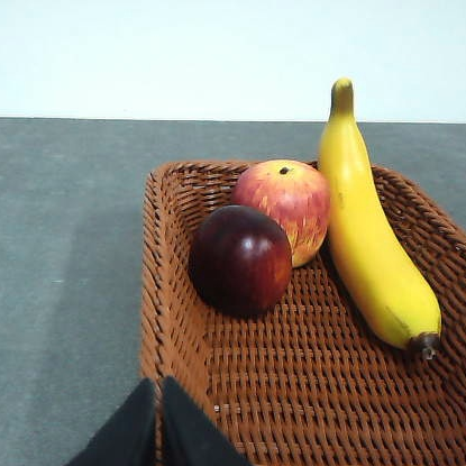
Along the horizontal axis of the image, is the wicker basket near (368, 432) left or right of the dark red-purple fruit near (241, 255)? right
Tell me: right or left, which way does the banana have to move to be centred across the width of the photo? left
one word, left or right: which side of the red-yellow apple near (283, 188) is the wicker basket near (368, 432) on in the picture? right
Hey, can you tell me if the dark red-purple fruit near (241, 255) is wider than 100 millimetres? no
